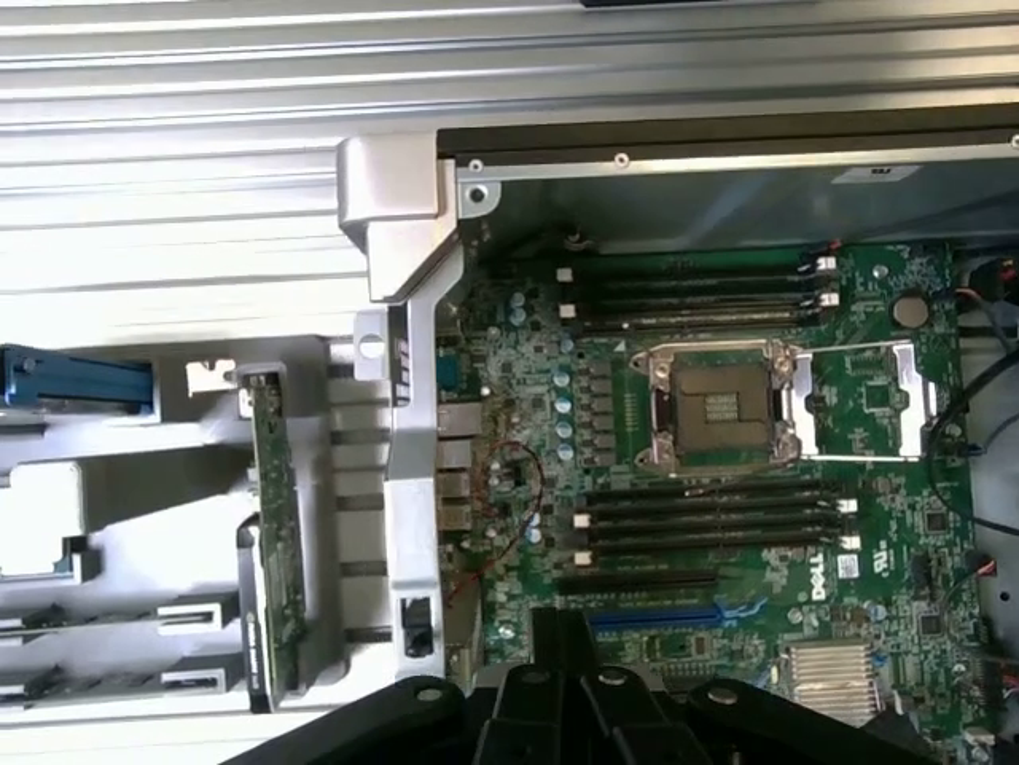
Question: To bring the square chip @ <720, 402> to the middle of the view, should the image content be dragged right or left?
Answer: left

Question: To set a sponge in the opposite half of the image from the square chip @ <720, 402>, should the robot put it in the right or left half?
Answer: left

